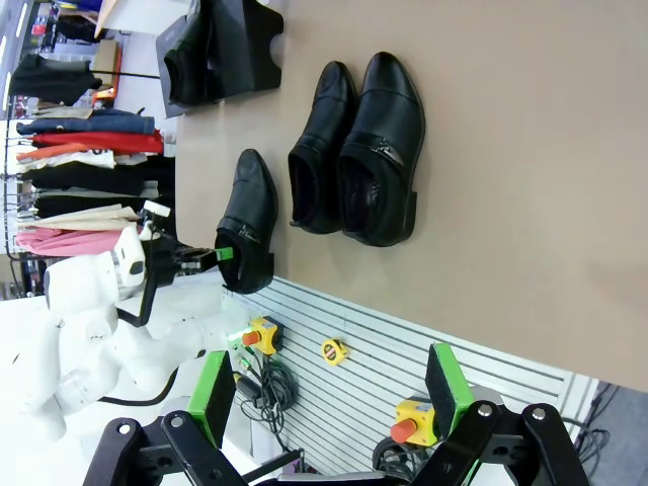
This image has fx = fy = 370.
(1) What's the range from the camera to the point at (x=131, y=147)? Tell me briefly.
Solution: About 1643 mm.
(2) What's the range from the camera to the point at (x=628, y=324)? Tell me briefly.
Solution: About 301 mm.
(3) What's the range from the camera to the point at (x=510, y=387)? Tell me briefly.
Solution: About 538 mm.
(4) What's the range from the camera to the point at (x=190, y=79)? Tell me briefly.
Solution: About 656 mm.
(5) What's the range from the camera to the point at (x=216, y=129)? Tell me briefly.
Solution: About 858 mm.
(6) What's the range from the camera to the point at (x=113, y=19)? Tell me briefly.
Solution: About 2738 mm.
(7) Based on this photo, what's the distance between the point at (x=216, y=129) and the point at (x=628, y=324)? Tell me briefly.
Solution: Around 910 mm.
